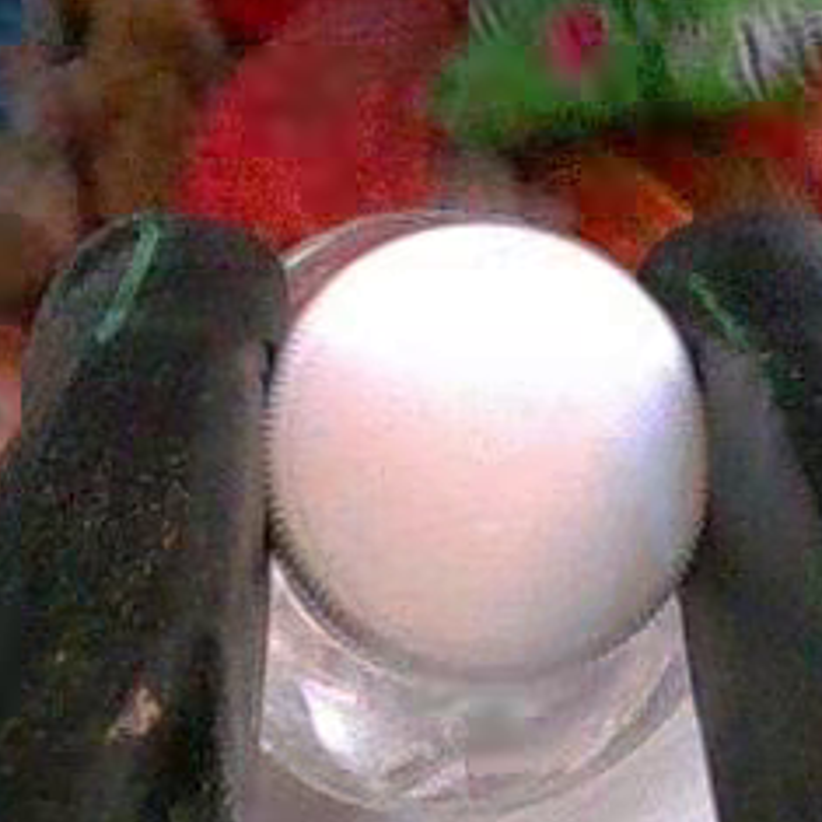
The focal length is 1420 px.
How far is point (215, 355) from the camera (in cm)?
8.4
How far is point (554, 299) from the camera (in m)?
0.088
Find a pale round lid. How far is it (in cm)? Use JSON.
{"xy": [484, 397], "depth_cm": 8.4}
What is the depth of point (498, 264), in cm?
8.9
